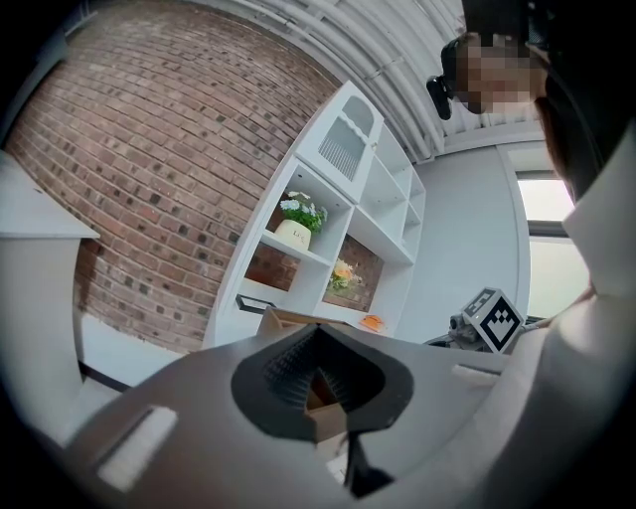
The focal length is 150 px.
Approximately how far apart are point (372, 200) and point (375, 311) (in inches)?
31.67

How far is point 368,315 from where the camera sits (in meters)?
0.959

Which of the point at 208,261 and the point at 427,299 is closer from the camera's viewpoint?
the point at 208,261

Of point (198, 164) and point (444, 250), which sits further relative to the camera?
point (444, 250)

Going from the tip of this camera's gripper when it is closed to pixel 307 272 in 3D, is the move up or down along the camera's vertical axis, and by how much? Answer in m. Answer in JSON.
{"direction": "down", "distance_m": 0.035}

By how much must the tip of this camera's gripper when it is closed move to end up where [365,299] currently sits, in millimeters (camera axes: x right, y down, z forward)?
(383, 346, 1061)

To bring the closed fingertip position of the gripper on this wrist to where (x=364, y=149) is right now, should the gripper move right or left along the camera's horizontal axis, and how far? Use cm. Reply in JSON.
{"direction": "right", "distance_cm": 20.0}

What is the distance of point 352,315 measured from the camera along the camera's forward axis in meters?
0.926

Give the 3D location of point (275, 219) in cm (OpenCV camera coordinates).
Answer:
(-19.2, -14.8, 66.6)

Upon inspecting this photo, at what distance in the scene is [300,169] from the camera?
0.449 metres

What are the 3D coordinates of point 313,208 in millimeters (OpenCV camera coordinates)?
(-15, -155, 528)

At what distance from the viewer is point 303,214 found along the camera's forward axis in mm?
496

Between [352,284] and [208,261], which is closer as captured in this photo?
[208,261]

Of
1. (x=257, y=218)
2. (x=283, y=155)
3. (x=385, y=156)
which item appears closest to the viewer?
(x=257, y=218)

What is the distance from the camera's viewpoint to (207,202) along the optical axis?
535mm

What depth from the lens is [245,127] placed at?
57.7cm

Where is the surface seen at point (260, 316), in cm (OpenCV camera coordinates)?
(-18.0, 20.7, 43.7)

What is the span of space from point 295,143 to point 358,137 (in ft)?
0.912

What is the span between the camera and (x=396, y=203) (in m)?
0.889

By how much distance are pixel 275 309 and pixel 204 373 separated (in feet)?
0.660

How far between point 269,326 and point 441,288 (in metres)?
1.306

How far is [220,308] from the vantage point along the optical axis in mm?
333

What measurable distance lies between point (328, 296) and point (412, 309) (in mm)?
749

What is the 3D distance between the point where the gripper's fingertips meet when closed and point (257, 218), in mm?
346

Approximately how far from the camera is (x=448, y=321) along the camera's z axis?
0.832 m

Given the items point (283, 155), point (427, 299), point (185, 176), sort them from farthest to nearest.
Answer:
point (427, 299) > point (283, 155) > point (185, 176)

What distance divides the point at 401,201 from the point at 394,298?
2.168 feet
